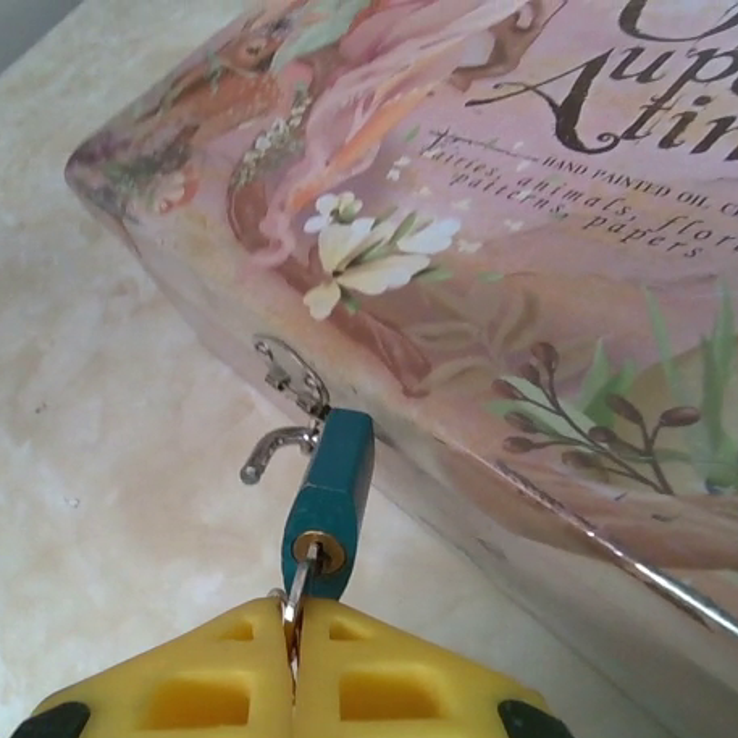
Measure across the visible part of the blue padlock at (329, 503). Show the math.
Physical size ~ 1.1 cm
Endpoints: (295, 496), (364, 510)
Apparent size = sqrt((364 - 295)**2 + (510 - 496)**2) = 70 px
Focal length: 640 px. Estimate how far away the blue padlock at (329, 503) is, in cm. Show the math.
Depth = focal length * physical size / apparent size = 640 * 1.1 / 70 = 10.1 cm
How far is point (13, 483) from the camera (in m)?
0.25
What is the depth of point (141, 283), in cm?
29.7
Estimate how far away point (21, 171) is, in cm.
42.4
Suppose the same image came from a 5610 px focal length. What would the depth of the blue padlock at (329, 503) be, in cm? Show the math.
Depth = focal length * physical size / apparent size = 5610 * 1.1 / 70 = 88.2 cm
